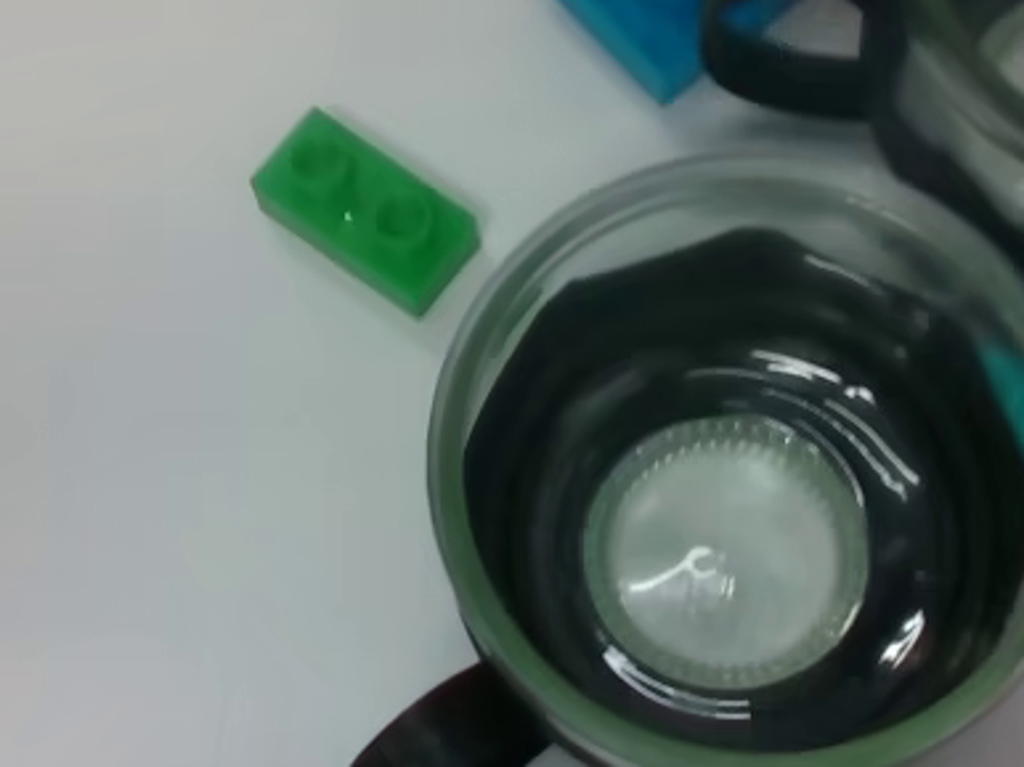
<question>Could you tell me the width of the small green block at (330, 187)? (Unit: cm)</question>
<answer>Looks like 1.8 centimetres.</answer>
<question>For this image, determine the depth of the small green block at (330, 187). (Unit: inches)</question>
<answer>I'd estimate 9.6 inches.</answer>
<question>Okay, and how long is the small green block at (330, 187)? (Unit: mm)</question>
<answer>It's 34 millimetres long.</answer>
